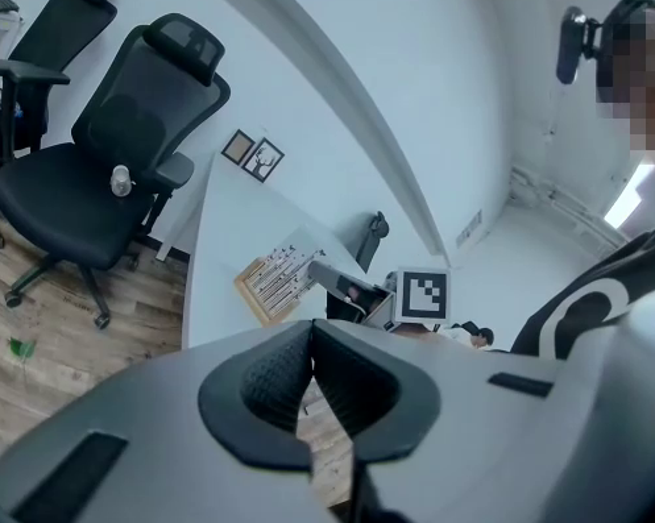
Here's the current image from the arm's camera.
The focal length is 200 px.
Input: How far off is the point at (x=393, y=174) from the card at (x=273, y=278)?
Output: Approx. 1404 mm
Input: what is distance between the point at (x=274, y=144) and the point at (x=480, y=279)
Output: Approx. 3229 mm
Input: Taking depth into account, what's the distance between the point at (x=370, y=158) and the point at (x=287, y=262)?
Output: Approx. 1193 mm
